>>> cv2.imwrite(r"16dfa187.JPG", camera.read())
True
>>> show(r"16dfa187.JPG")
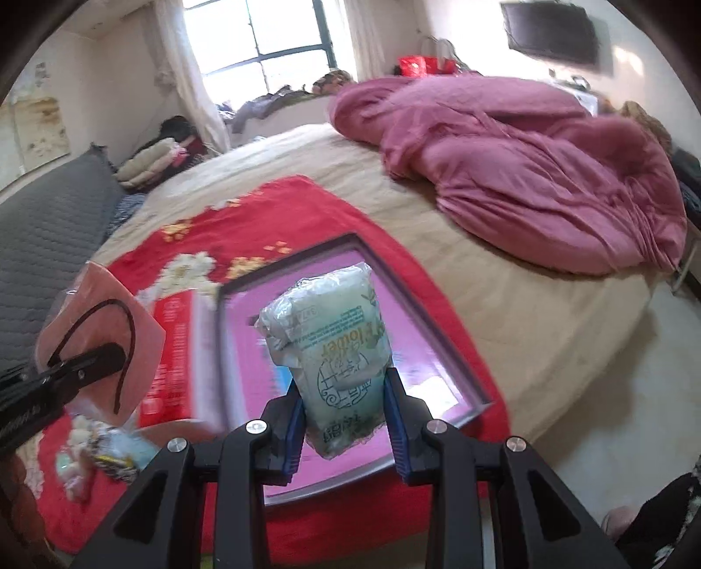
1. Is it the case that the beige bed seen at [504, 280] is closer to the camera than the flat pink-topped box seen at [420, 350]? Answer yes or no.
No.
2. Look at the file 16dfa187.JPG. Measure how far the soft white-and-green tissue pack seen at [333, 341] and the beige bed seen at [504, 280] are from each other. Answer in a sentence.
A straight line from the soft white-and-green tissue pack seen at [333, 341] to the beige bed seen at [504, 280] would be 31.1 cm long.
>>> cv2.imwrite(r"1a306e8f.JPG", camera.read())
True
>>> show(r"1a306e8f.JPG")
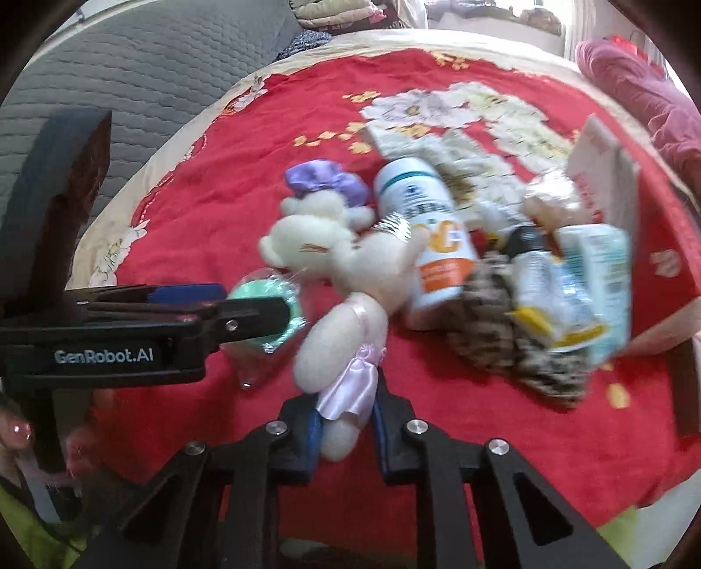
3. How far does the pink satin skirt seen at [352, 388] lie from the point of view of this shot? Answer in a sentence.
The range from the camera to the pink satin skirt seen at [352, 388] is 9.2 cm.
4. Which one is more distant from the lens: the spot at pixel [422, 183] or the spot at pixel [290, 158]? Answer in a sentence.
Ranking the spot at pixel [422, 183] and the spot at pixel [290, 158] by depth, the farther comes out as the spot at pixel [290, 158].
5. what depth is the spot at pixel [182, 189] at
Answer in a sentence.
In camera coordinates, the spot at pixel [182, 189] has a depth of 28.9 cm.
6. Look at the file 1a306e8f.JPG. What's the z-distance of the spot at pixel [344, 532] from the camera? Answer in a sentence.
The spot at pixel [344, 532] appears at a camera distance of 10.0 cm.
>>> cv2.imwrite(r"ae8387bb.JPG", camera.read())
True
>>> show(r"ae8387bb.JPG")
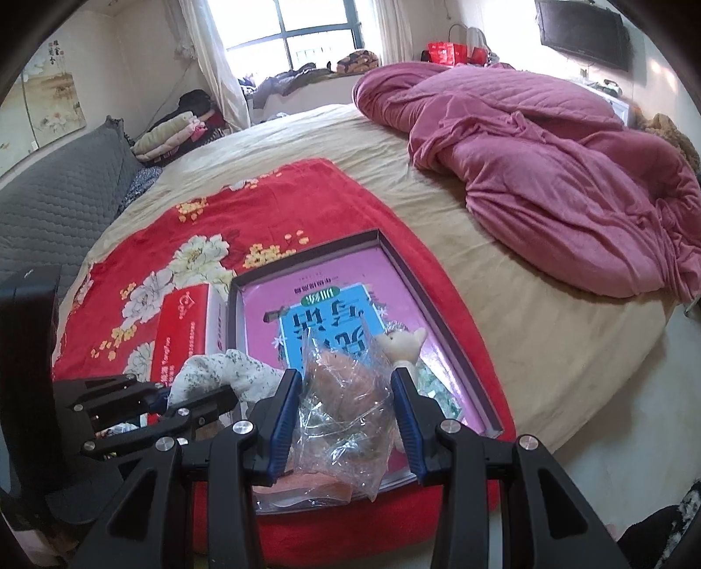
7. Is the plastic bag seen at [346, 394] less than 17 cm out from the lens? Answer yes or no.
Yes.
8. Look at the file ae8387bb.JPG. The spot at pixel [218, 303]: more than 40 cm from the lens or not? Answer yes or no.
No.
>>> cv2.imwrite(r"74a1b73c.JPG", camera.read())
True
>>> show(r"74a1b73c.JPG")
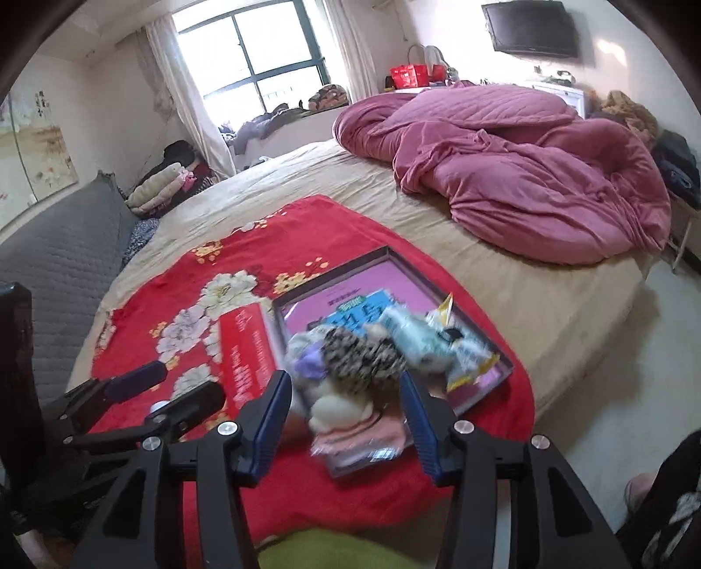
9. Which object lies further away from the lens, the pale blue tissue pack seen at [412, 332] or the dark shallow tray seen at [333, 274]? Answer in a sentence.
Comparing the pale blue tissue pack seen at [412, 332] with the dark shallow tray seen at [333, 274], the object at greater depth is the dark shallow tray.
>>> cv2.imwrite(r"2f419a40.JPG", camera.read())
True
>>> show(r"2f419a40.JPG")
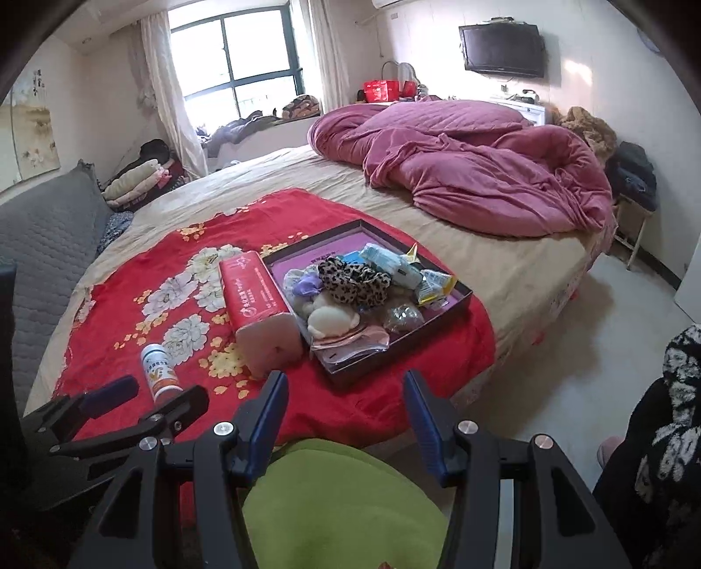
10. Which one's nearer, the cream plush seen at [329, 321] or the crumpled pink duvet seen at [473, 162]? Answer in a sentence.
Comparing how far the cream plush seen at [329, 321] and the crumpled pink duvet seen at [473, 162] are from the camera, the nearer is the cream plush.
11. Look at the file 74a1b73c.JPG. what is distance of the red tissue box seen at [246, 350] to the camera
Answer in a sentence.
The red tissue box seen at [246, 350] sits 30.3 cm from the camera.
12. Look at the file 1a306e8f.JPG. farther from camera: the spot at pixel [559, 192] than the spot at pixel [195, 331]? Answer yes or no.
Yes.
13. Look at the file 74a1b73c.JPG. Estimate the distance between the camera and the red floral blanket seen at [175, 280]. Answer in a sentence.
The red floral blanket seen at [175, 280] sits 65.9 cm from the camera.
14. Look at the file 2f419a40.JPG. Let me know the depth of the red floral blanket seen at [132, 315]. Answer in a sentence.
The red floral blanket seen at [132, 315] has a depth from the camera of 48.2 cm.
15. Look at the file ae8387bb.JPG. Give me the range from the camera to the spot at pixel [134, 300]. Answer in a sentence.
Relative to the camera, the spot at pixel [134, 300] sits at a depth of 43.9 cm.
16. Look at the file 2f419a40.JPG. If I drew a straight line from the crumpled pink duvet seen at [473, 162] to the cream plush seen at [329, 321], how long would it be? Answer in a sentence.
The actual distance between the crumpled pink duvet seen at [473, 162] and the cream plush seen at [329, 321] is close to 52.3 cm.
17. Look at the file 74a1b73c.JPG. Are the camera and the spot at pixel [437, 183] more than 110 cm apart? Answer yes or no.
No.
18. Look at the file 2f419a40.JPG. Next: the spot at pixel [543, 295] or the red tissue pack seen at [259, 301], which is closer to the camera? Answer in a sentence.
Of the spot at pixel [543, 295] and the red tissue pack seen at [259, 301], the shallower in depth is the red tissue pack seen at [259, 301].
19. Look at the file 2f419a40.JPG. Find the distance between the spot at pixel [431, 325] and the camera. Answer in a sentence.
The camera is separated from the spot at pixel [431, 325] by 32.6 cm.
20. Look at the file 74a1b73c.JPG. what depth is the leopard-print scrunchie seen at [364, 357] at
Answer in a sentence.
The leopard-print scrunchie seen at [364, 357] appears at a camera distance of 25.2 cm.
